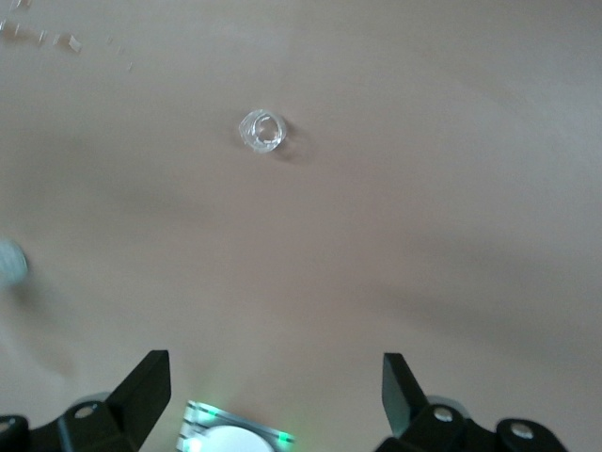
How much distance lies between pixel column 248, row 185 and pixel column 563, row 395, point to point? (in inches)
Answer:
Roughly 21.7 in in a straight line.
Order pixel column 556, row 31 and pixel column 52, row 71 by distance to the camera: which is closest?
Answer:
It looks like pixel column 556, row 31 is nearer.
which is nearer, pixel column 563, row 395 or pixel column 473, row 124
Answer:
Pixel column 473, row 124 sits closer.
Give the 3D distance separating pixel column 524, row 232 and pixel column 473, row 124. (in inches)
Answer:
Best guess: 6.2 in.
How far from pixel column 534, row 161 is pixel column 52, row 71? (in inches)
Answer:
They're about 25.7 in apart.
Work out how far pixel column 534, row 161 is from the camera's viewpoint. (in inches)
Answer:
The depth is 17.5 in.
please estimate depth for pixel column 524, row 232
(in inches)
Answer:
About 18.6 in.
